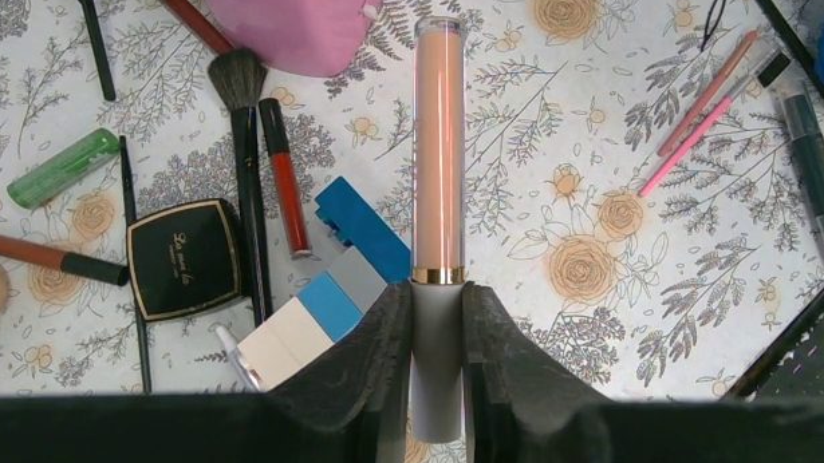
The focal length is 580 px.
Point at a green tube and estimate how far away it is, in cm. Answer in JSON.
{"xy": [63, 166], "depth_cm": 35.6}
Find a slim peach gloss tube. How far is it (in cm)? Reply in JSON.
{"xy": [438, 154], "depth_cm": 14.2}
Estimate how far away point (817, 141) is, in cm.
34.0
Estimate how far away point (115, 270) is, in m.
0.348
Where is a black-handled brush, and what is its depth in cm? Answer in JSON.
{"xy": [243, 154], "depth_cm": 35.7}
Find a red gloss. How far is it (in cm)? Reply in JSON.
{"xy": [286, 179], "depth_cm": 35.4}
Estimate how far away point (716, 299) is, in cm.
34.0
